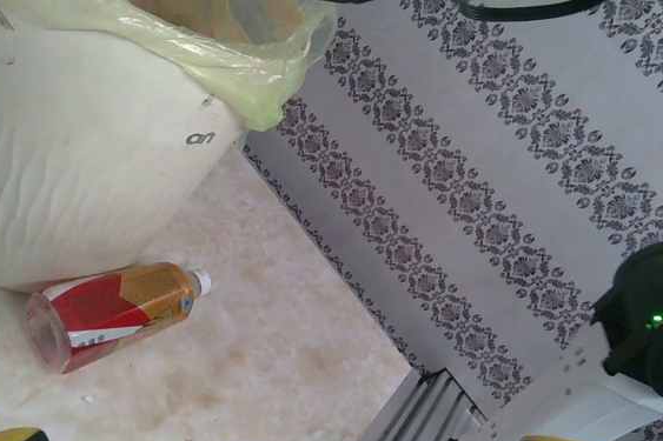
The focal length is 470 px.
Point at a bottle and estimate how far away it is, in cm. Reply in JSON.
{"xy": [80, 320], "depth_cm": 37.3}
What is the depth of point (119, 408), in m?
0.421
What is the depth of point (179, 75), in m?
0.254
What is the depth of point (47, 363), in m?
0.403
